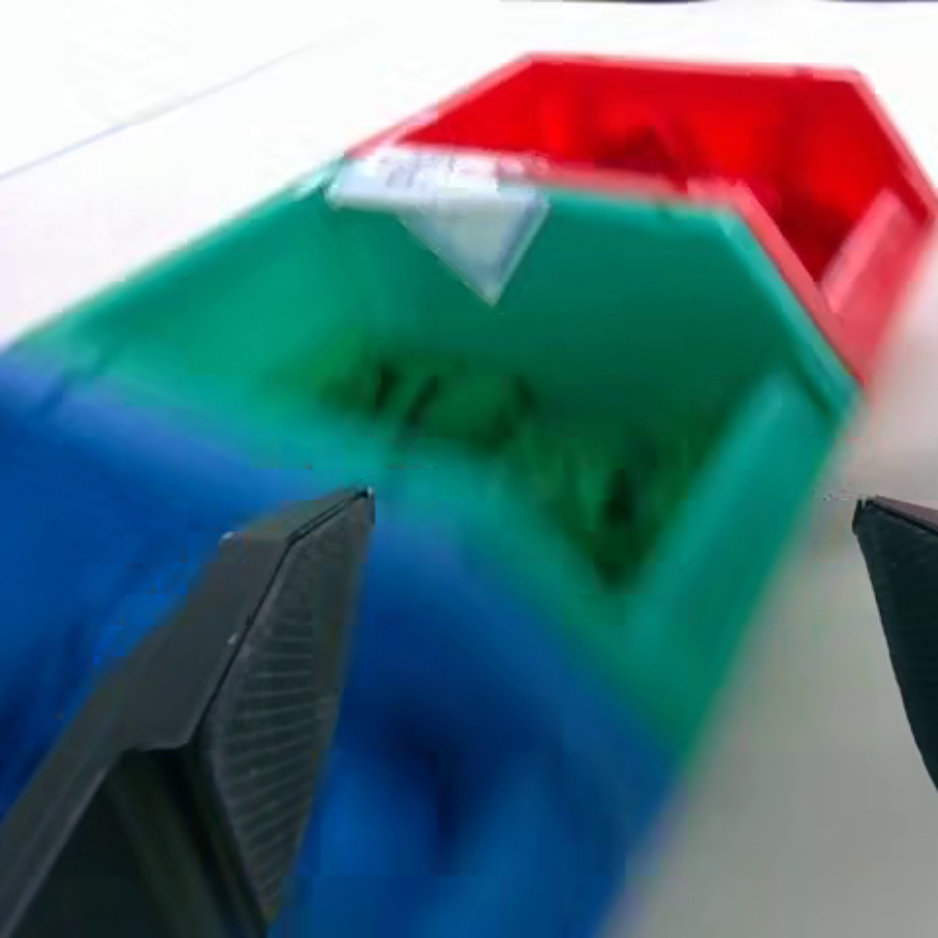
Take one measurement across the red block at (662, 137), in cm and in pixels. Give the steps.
Physical size ≈ 18.0 cm
Opposite edges: (507, 66), (921, 255)
Size in pixels = √((921 - 507)² + (255 - 66)²) = 455 px
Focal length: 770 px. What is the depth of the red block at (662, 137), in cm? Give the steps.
Distance from the camera = focal length · physical size / size in pixels = 770 · 18.0 / 455 = 30.5 cm
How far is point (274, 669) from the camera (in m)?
0.07
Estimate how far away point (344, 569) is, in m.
0.09
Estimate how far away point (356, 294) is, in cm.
26.0
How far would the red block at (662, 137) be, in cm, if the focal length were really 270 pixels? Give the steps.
Distance from the camera = focal length · physical size / size in pixels = 270 · 18.0 / 455 = 10.7 cm
